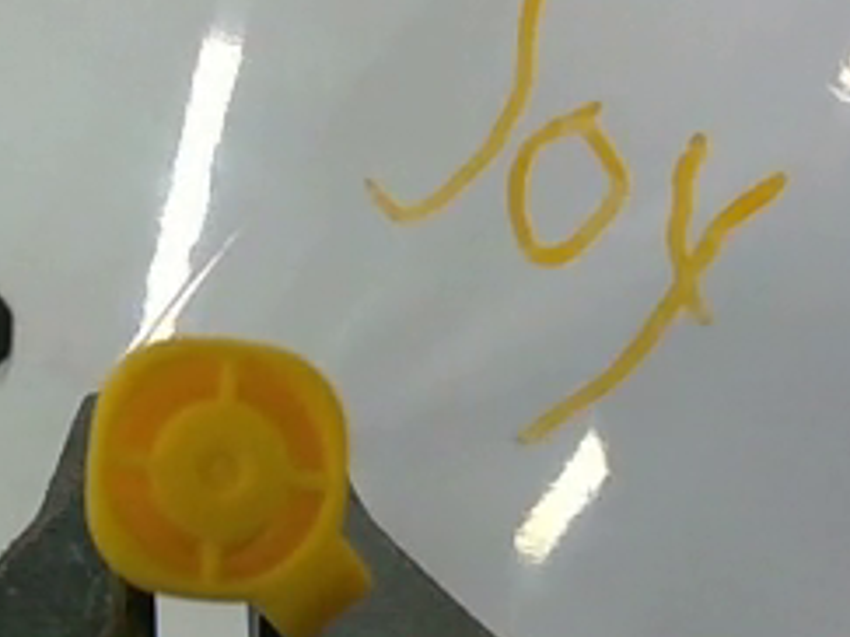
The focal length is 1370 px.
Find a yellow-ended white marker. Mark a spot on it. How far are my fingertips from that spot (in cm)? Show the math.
Where the fingertips would meet: at (210, 439), depth ≈ 14.9 cm
Yellow-ended white marker: at (222, 481), depth ≈ 8.2 cm
Ahead = object depth - fingertip depth = 8.2 - 14.9 = -6.7 cm
Right of the fingertips ≈ 0.2 cm
Down from the fingertips ≈ -0.6 cm
Straight-line distance = sqrt(ahead^2 + right^2 + down^2) = sqrt((-6.7)^2 + 0.2^2 + (-0.6)^2) = 6.7 cm
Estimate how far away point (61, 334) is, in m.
0.247
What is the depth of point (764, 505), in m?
0.194
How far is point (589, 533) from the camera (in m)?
0.206
